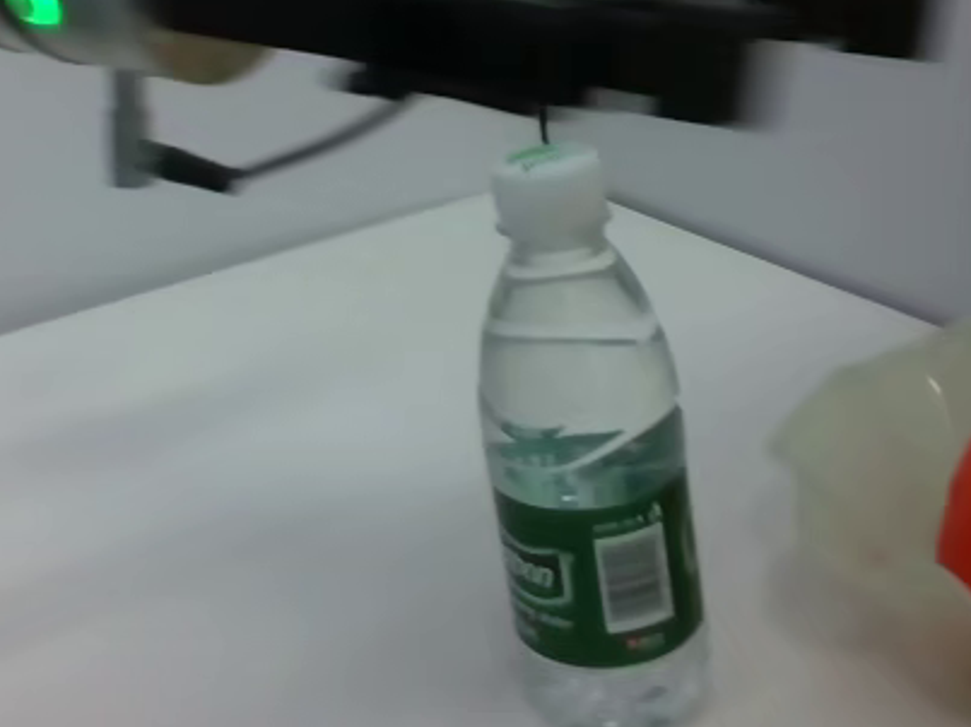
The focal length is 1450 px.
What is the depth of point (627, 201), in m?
0.94
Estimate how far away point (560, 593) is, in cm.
43.0
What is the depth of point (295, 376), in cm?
75.3
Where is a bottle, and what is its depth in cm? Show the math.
Location: (579, 379)
Endpoints: (488, 452), (682, 431)
Apparent size = √((682 - 488)² + (452 - 431)²) = 195 px
Physical size ≈ 5.7 cm
Distance from the camera = focal length · physical size / apparent size = 1450 · 5.7 / 195 = 42.4 cm
